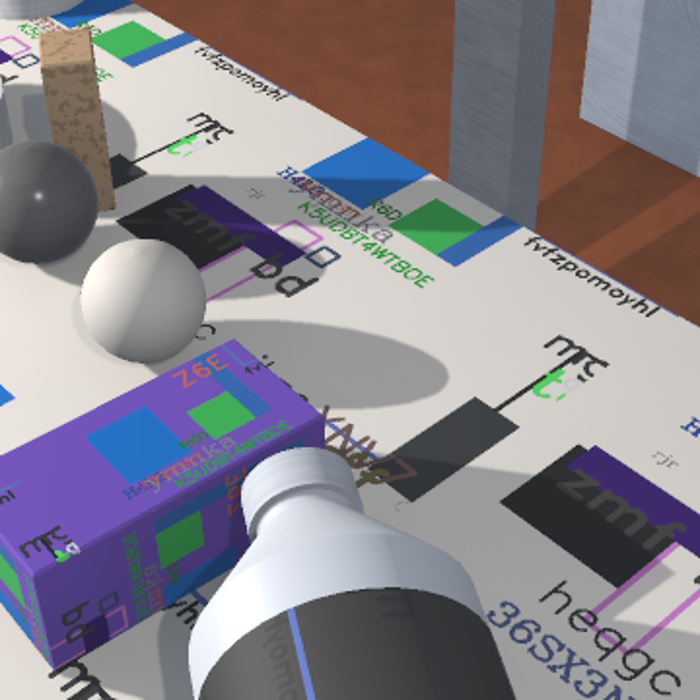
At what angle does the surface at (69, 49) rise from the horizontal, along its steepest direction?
Approx. 0°.
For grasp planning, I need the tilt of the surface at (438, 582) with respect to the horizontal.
Approx. 38°.
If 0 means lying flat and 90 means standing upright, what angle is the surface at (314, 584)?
Approx. 10°.
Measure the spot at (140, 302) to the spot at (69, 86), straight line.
Approx. 0.100 m.
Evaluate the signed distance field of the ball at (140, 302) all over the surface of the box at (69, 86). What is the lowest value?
Approx. 0.062 m.
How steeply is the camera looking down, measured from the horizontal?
Approx. 41°.
